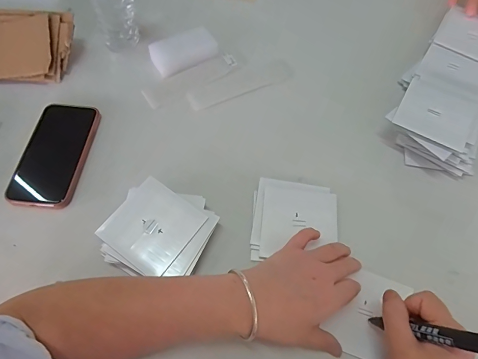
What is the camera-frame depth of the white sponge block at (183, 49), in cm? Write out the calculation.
Edges: (153, 63), (214, 38)
True size across the view ≈ 10.2 cm
Size in the image = √((214 - 153)² + (63 - 38)²) = 66 px
Focal length ≈ 330 px
Depth = focal length · true size / size in the image = 330 · 10.2 / 66 = 51.0 cm
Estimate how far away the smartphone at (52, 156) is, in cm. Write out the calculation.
Edges: (74, 105), (34, 206)
True size across the view ≈ 14.1 cm
Size in the image = √((74 - 34)² + (206 - 105)²) = 109 px
Depth = focal length · true size / size in the image = 330 · 14.1 / 109 = 42.7 cm
